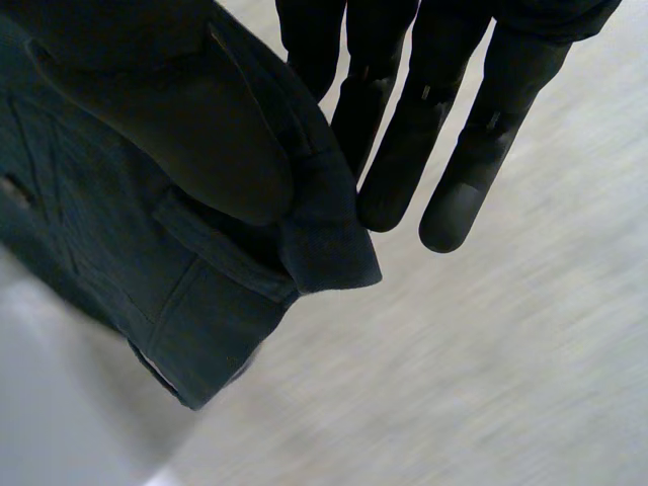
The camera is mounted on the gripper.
**What's the z-distance of the spot at [456, 420] from the camera?**
Maybe 48.8 centimetres.

**What's the depth to the spot at [638, 242]?**
52.8 centimetres from the camera.

**What is the depth value of the spot at [581, 349]?**
Around 50.3 centimetres.

**Determine the distance from the spot at [581, 349] to the spot at [505, 435].**
About 14.7 centimetres.

**Distance of the spot at [396, 241] from the lens?**
About 53.2 centimetres from the camera.

**Need depth of the spot at [505, 435] from the camera.**
It's about 48.4 centimetres away.

